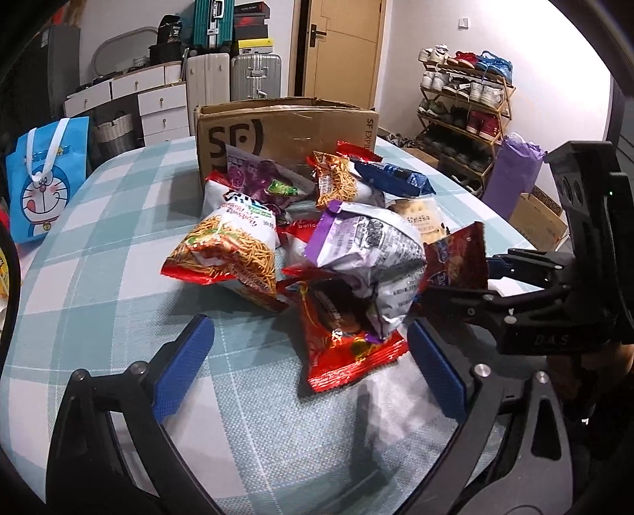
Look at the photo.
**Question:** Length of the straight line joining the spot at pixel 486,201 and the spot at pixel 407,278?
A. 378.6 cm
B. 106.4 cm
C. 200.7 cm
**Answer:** C.

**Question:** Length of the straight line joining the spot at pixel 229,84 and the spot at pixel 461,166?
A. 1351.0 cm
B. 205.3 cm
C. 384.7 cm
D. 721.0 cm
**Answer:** B.

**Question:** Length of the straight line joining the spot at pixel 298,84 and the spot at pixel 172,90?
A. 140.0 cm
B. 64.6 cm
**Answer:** A.

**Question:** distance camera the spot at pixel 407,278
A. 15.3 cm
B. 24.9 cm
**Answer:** A.

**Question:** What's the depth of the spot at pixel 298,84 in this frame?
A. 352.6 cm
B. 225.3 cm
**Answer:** B.

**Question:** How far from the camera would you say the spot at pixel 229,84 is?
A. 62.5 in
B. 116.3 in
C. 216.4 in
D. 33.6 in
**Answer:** A.

